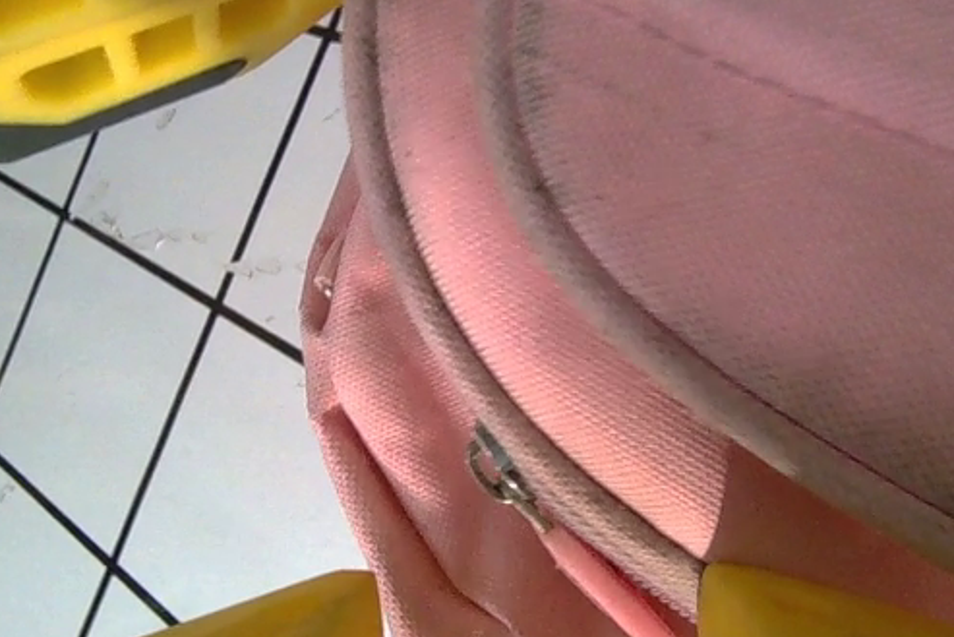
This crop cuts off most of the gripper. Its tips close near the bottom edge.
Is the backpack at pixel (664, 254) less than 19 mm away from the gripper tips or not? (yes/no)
no

